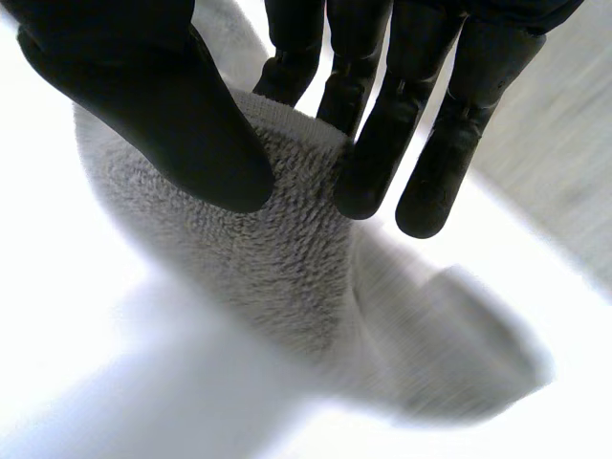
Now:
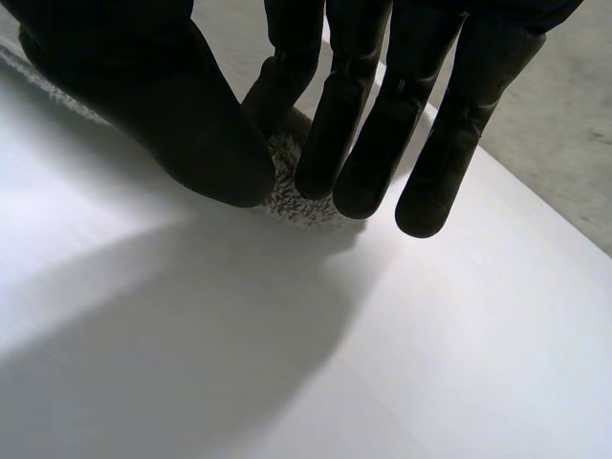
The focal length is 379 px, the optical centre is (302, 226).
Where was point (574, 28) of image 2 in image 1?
out of view
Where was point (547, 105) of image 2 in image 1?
out of view
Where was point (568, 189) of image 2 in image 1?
out of view
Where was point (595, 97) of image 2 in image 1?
out of view
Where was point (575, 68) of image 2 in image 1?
out of view
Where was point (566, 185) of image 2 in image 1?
out of view
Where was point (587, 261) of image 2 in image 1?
out of view
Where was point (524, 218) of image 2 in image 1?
out of view
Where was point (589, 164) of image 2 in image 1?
out of view
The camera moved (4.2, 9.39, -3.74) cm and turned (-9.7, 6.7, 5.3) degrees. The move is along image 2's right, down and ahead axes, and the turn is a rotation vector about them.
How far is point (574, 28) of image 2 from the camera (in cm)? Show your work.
Same point in image 1: out of view, so can't triangulate
Depth ~ 49.8 cm
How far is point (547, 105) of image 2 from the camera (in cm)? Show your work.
Same point in image 1: out of view, so can't triangulate
Depth ~ 53.9 cm
